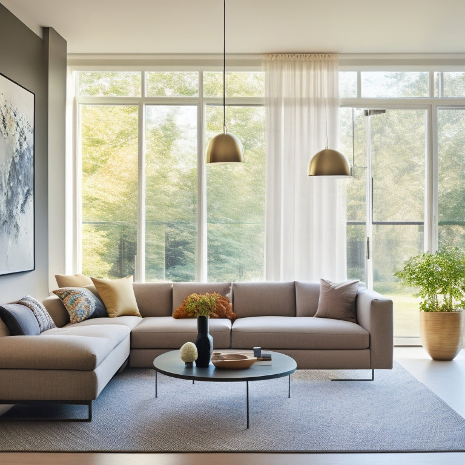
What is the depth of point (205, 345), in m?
3.869
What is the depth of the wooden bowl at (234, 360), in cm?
372.3
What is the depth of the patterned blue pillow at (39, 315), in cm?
434.8
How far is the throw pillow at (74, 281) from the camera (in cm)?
527.0
